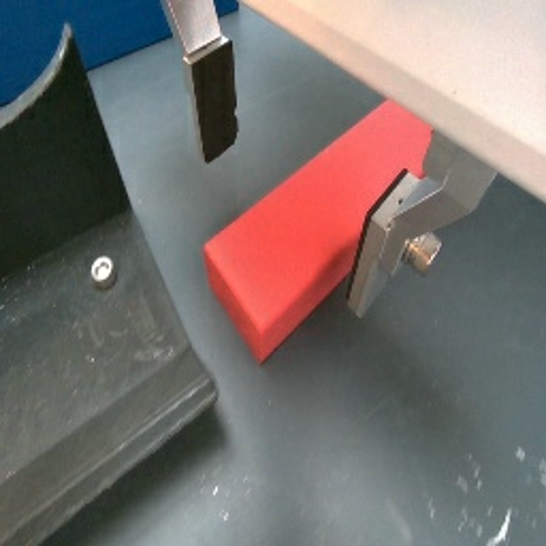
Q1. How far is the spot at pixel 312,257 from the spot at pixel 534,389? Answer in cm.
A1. Around 10.7 cm, point to point.

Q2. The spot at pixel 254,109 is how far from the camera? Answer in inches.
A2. Estimated at 8.7 in.

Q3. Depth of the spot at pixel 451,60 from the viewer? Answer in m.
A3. 0.060 m, roughly.

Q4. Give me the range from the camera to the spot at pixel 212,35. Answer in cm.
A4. 13.6 cm.

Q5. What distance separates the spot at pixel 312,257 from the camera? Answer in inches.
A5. That's 5.5 in.

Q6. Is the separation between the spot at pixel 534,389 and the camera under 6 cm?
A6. No

